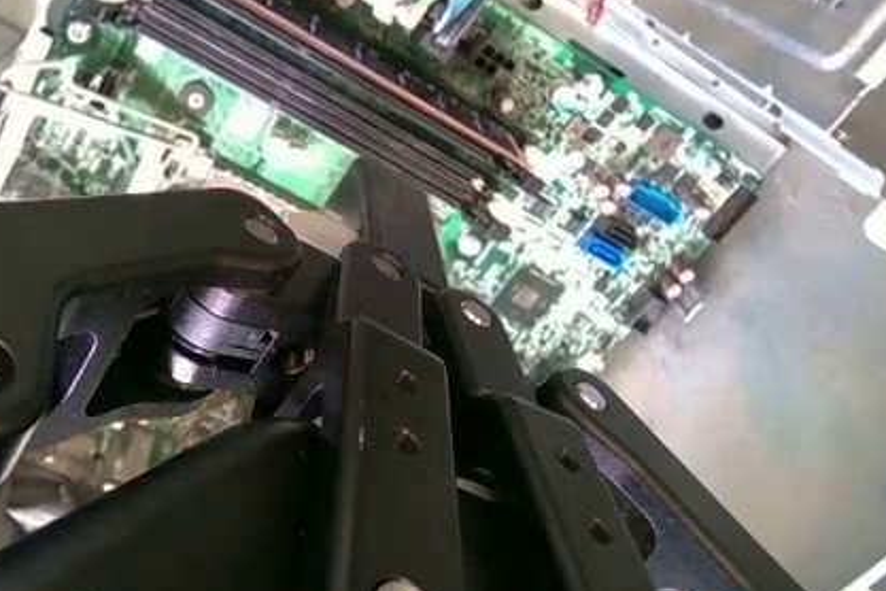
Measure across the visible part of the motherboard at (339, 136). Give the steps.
Physical size ≈ 23.2 cm
Opposite edges: (105, 1), (657, 320)
Size in pixels = √((657 - 105)² + (320 - 1)²) = 638 px
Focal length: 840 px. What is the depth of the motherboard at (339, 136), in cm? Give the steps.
Depth = focal length × physical size / size in pixels = 840 × 23.2 / 638 = 30.5 cm
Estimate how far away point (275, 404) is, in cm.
11.4
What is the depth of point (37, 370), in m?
0.072
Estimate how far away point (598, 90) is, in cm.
28.9
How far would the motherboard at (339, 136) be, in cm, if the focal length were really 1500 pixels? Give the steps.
Depth = focal length × physical size / size in pixels = 1500 × 23.2 / 638 = 54.5 cm
